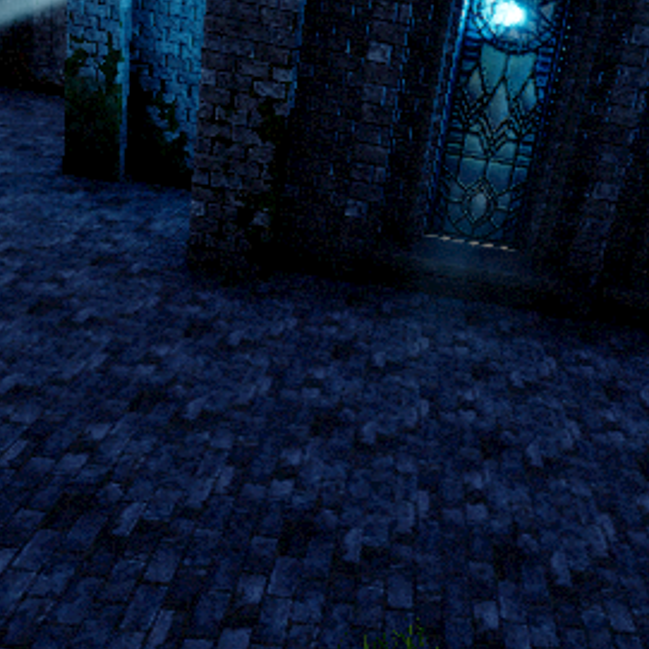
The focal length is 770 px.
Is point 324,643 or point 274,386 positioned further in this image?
point 274,386

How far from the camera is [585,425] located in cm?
735

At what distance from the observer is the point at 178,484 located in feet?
19.6

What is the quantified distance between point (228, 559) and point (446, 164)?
6.24 m

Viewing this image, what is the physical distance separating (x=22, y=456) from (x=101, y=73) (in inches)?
311

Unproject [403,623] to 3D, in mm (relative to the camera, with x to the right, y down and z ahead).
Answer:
(527, 1857, 4856)

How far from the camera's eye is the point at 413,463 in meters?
6.48

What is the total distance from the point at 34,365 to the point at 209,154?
128 inches

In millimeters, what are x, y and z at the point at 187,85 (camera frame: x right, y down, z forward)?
(-2013, -3765, 12554)

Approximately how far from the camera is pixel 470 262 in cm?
969

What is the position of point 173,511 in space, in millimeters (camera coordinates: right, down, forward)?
(-971, 1281, 5708)

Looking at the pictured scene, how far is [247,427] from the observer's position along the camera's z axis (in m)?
6.78

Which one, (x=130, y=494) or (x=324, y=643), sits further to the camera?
(x=130, y=494)

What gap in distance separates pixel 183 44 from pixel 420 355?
22.5ft

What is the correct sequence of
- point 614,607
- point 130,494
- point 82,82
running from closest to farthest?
point 614,607 < point 130,494 < point 82,82

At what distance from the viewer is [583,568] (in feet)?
17.7

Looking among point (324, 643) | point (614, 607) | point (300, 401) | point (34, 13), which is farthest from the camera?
point (34, 13)

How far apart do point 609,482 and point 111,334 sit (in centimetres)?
497

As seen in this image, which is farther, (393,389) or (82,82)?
(82,82)

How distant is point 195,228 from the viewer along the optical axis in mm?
9742

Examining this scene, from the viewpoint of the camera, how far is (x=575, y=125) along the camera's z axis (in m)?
8.81

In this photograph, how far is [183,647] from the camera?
4.63 metres

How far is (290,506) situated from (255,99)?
5.07 m
